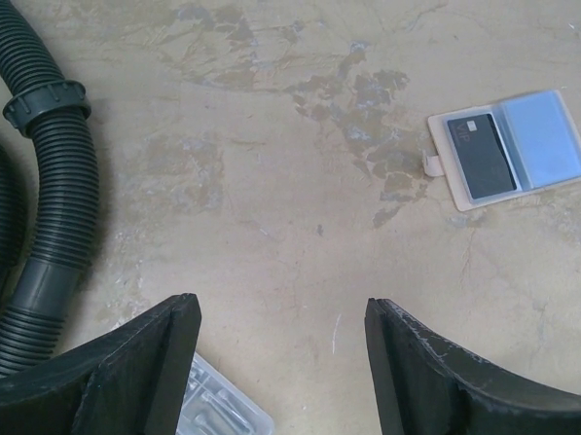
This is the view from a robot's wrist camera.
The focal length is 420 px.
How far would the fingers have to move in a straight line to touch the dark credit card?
34.9 cm

